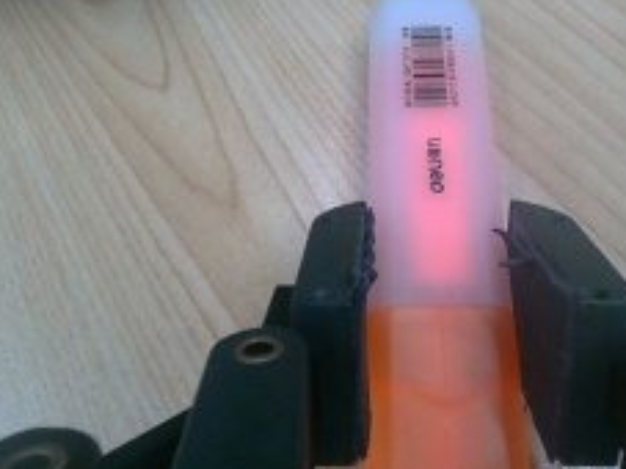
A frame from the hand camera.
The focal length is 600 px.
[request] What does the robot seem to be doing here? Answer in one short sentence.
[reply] The gripper seems to be lining up to grasp the object between its jaws.
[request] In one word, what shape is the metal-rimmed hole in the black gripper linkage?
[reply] Round
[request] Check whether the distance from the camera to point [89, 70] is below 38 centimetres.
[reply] yes
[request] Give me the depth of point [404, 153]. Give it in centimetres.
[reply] 9.7 centimetres
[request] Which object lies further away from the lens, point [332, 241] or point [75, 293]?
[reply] point [75, 293]
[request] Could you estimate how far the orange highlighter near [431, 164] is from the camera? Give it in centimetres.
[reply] 9.5 centimetres
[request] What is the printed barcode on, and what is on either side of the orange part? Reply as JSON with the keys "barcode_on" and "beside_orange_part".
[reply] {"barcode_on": "the translucent whitish-pink part of the object", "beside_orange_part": "black gripper jaws"}
